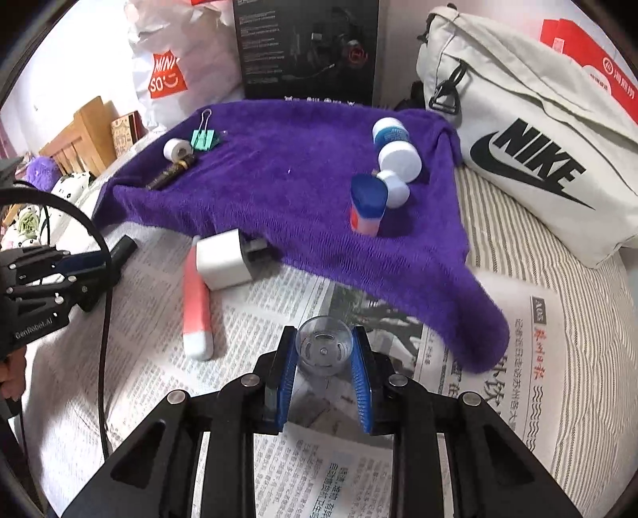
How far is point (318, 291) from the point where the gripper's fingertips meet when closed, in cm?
3.0

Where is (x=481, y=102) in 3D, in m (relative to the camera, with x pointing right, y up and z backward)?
(0.150, 0.163, -0.155)

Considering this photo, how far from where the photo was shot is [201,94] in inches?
10.82

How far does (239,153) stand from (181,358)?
0.21 metres

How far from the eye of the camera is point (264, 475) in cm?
8.6

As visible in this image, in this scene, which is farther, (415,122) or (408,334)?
(415,122)

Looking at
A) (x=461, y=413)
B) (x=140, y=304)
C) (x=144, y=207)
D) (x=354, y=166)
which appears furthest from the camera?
(x=354, y=166)

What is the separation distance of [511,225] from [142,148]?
21.81 inches

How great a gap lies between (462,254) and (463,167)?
0.19 metres

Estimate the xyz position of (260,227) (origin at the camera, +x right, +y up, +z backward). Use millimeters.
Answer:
(-35, 25, -131)

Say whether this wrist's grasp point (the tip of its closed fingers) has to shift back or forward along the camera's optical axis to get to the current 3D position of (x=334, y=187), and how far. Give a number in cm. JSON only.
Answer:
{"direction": "forward", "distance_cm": 6.4}

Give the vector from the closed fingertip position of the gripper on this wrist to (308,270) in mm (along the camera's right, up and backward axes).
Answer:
(-11, 38, -21)

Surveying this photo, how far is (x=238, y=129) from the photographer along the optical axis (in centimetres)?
27.3

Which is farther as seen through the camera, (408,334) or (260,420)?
(408,334)

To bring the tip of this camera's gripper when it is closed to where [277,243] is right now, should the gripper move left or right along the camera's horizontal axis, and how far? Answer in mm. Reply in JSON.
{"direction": "left", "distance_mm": 28}

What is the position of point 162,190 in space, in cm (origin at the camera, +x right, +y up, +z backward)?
(-16.9, 8.6, -20.4)

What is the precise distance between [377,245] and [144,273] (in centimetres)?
17.4

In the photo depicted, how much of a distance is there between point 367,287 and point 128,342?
16.3 cm

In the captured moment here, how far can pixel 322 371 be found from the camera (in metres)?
0.12

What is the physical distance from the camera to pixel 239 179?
8.09 inches

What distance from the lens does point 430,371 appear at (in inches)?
4.57

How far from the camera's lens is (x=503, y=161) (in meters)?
0.18

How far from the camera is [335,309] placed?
0.457 ft

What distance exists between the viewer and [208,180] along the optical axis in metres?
0.21

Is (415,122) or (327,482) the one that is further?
(415,122)

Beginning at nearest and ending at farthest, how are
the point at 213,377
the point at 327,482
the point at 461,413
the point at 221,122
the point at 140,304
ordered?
the point at 461,413 < the point at 327,482 < the point at 213,377 < the point at 140,304 < the point at 221,122

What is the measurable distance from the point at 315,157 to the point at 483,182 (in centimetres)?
18.5
